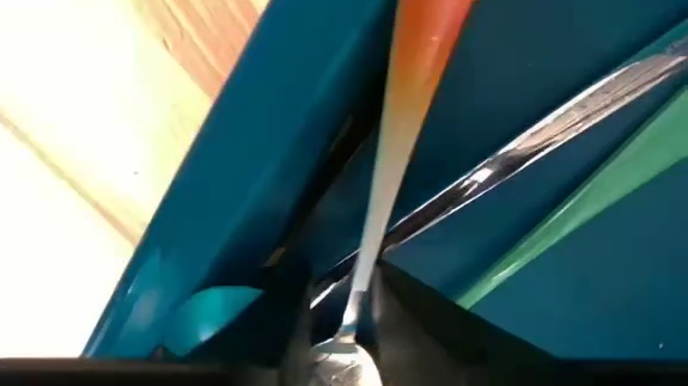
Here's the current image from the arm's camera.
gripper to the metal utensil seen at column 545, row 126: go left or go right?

Right, that's it.

